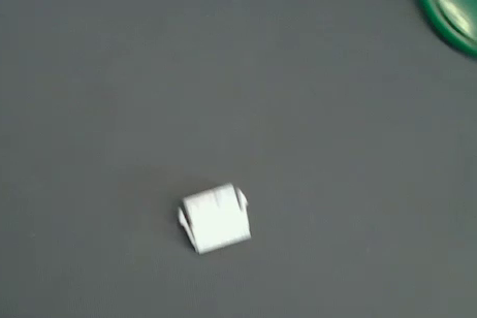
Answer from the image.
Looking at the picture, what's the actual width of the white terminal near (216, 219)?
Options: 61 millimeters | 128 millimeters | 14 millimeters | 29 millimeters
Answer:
29 millimeters
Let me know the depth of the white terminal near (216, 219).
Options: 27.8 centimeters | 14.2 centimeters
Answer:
27.8 centimeters
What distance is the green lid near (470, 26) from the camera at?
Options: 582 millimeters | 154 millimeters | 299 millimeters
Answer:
299 millimeters
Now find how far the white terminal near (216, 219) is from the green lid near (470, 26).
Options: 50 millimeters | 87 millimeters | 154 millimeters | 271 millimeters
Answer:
154 millimeters
